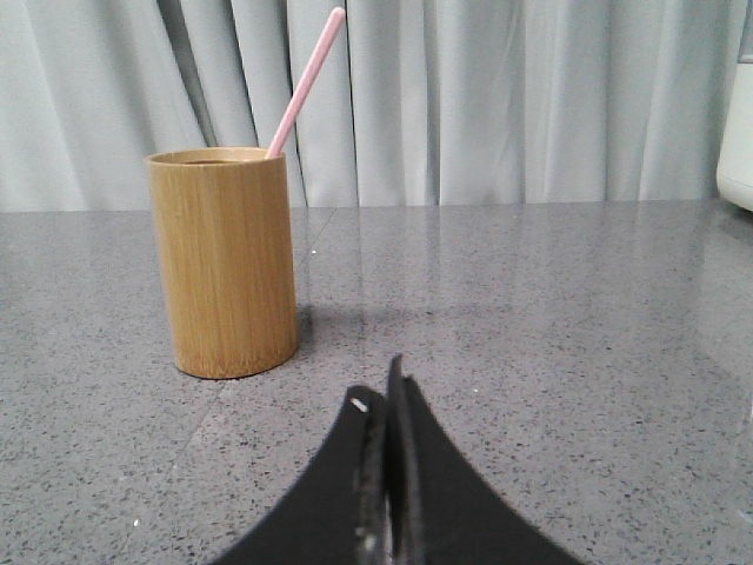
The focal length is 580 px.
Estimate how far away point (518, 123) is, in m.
0.746
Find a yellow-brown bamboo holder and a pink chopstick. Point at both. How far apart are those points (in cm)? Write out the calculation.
Yellow-brown bamboo holder: pixel (220, 212), depth ≈ 32.2 cm
Pink chopstick: pixel (335, 20), depth ≈ 32.5 cm
Difference in the image plane ≈ 12.5 cm
Depth difference = 32.5 - 32.2 = 0.3 cm
Total distance = √(difference in the image plane² + depth difference²) = √(12.5² + 0.3²) = 12.5 cm
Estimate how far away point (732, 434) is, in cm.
28.4
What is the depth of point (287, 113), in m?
0.343
